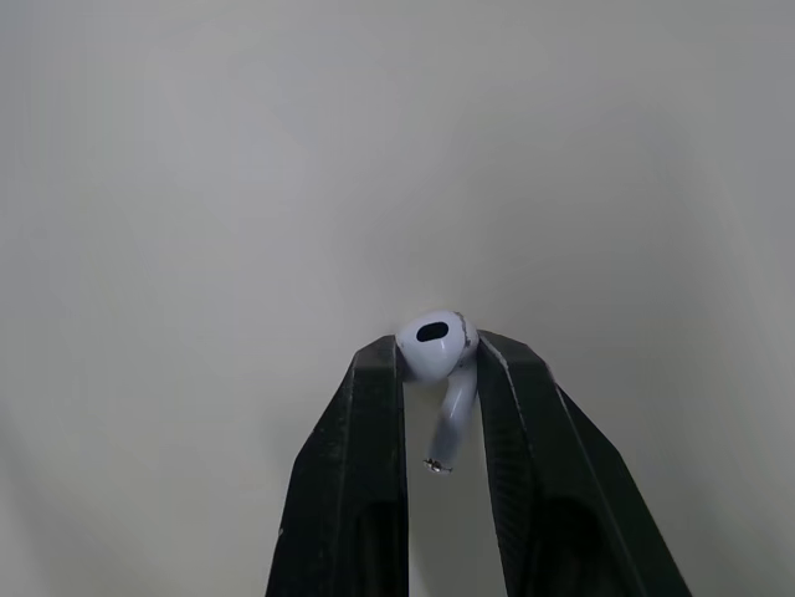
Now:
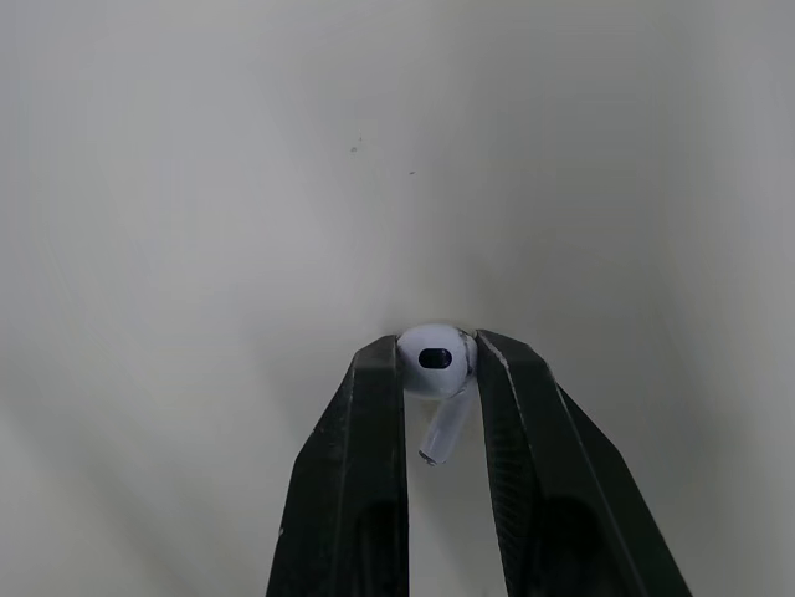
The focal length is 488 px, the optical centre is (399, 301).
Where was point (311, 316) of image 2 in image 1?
[329, 299]
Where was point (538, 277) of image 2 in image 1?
[560, 260]
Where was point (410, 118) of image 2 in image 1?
[433, 109]
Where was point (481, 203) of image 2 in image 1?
[500, 186]
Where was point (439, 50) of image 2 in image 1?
[459, 51]
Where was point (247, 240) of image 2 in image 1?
[274, 222]
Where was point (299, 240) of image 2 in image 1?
[324, 222]
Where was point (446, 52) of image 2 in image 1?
[465, 53]
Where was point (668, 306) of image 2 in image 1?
[701, 293]
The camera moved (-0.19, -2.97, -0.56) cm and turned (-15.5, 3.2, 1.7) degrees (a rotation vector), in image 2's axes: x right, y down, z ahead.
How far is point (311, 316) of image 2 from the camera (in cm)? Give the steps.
Match in image 1: (329, 299)
Lens distortion: small
Without the rotation = (329, 299) rotated by (15.5, -3.2, -1.7) degrees = (295, 165)
Parallax in y = 165 - 316 = -151 px
Pixels from centre = 165 - 301 = -136 px
Depth = (focal length * move down - pixels from centre * move ahead) / parallax = (488 * (-2.97) - (-136) * (-0.56)) / (-151) = (-1449.36 - 76.16) / (-151) = -1525.52 / (-151) = 10.1 cm
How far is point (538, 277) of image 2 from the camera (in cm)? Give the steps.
Match in image 1: (560, 260)
Lens distortion: small
Without the rotation = (560, 260) rotated by (15.5, -3.2, -1.7) degrees = (536, 118)
Parallax in y = 118 - 277 = -159 px
Pixels from centre = 118 - 301 = -183 px
Depth = (focal length * move down - pixels from centre * move ahead) / parallax = (488 * (-2.97) - (-183) * (-0.56)) / (-159) = (-1449.36 - 102.48) / (-159) = -1551.84 / (-159) = 9.8 cm
